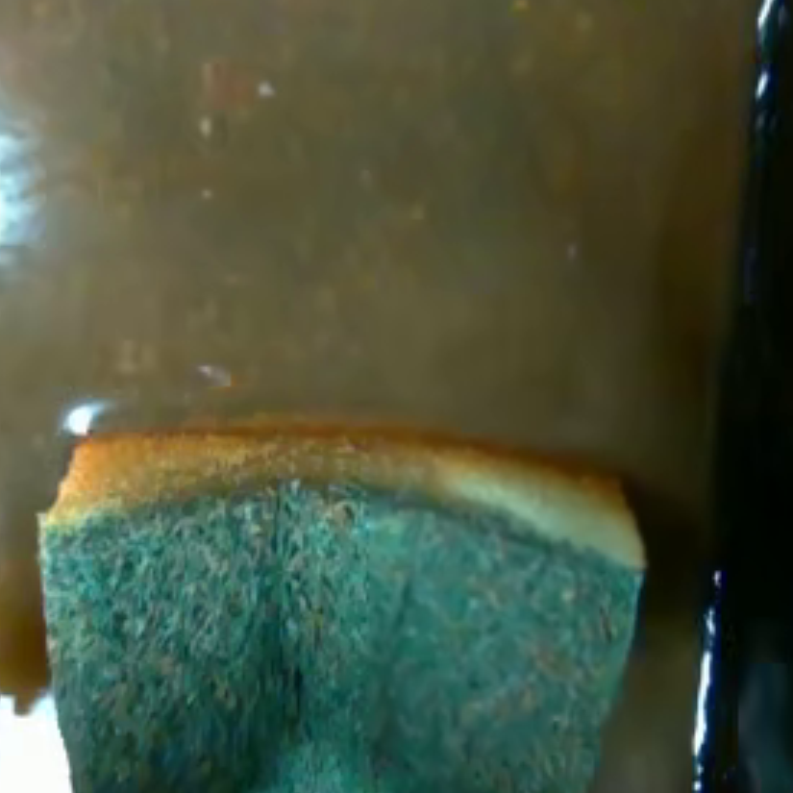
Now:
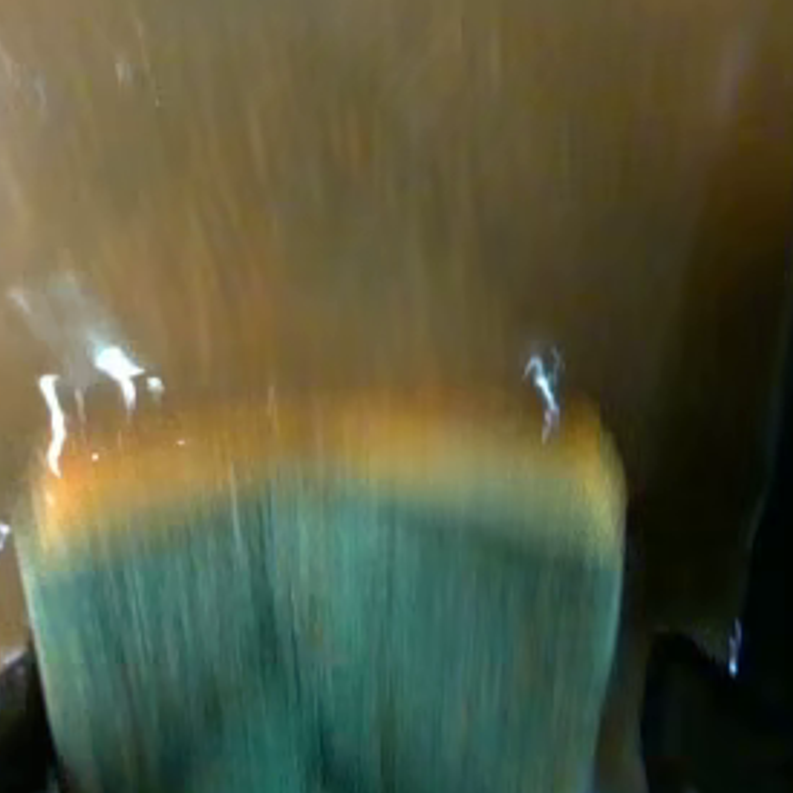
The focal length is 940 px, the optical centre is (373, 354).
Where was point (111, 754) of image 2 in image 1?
moved
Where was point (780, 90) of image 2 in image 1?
out of view
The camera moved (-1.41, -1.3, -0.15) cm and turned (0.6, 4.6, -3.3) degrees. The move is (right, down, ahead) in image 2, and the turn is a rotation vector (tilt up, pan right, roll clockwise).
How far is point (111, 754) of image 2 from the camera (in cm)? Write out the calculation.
In image 1: it moved, so can't triangulate
Depth ≈ 8.0 cm
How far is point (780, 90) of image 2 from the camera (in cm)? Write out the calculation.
In image 1: out of view, so can't triangulate
Depth ≈ 9.9 cm
